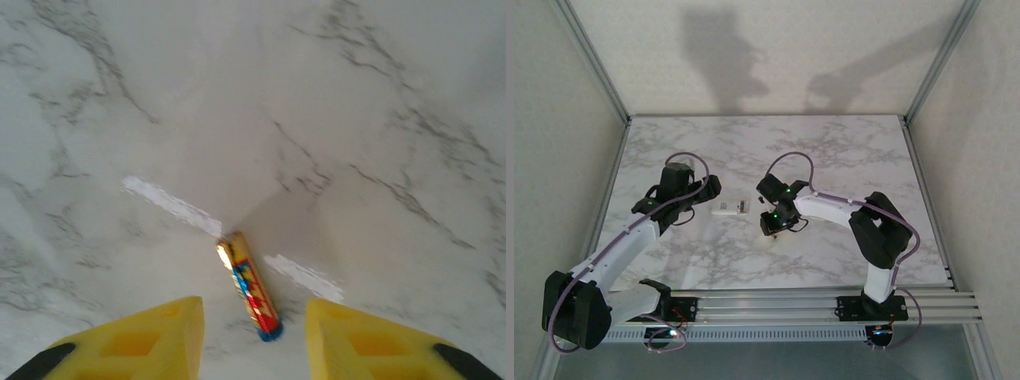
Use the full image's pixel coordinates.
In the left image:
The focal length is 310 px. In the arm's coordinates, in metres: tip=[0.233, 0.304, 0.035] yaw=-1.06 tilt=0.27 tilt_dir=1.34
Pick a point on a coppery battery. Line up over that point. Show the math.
Coppery battery: at (251, 287)
Going straight down, the gripper lands at: (265, 280)
Offset right in the picture ≈ -0.005 m
Offset up in the picture ≈ -0.001 m
Picture right, in the arm's axes = (cos(yaw), sin(yaw)) = (cos(-1.06), sin(-1.06)) = (0.489, -0.872)
Picture up, in the arm's axes = (-sin(yaw), cos(yaw)) = (0.872, 0.489)
Move = offset right * picture right + offset up * picture up = -0.005 * (0.489, -0.872) + (-0.001) * (0.872, 0.489) = (-0.003, 0.004) m
New position = tip + move = (0.233, 0.304) + (-0.003, 0.004) = (0.230, 0.308) m
Distance to move = sqrt((-0.003)^2 + 0.004^2) = 0.005 m
Lined up to begin with (within 0.02 m)? 0.005 < 0.02, so yes
